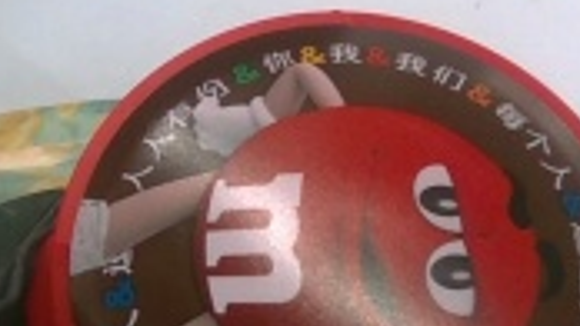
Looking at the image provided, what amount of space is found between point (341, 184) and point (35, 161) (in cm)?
21.8

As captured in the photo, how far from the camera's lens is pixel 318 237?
0.245ft

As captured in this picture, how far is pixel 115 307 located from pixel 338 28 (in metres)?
0.04

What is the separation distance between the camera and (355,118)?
81 millimetres

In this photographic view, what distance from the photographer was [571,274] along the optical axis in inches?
2.94

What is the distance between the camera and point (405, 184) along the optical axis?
7.8 centimetres

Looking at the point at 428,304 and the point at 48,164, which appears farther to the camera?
the point at 48,164

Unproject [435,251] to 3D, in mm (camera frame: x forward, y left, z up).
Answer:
(75, -15, -9)

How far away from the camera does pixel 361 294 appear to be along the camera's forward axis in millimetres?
72

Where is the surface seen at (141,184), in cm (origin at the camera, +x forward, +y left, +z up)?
(7.6, 1.6, -0.2)

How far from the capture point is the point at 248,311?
71 mm

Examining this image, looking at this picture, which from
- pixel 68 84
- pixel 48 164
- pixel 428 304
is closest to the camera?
pixel 428 304

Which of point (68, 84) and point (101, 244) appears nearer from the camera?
point (101, 244)

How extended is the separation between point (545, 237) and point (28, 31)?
361 millimetres

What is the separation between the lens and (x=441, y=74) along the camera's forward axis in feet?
0.27

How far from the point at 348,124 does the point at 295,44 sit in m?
0.01

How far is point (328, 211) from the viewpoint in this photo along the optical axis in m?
0.08

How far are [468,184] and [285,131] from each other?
0.02m

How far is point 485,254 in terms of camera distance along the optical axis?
0.07 metres

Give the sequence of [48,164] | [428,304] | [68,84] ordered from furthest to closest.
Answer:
[68,84]
[48,164]
[428,304]

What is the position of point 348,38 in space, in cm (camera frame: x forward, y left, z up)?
(8.4, -0.7, 1.4)

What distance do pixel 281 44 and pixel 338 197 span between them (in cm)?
1.9

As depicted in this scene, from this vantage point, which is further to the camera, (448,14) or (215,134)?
(448,14)
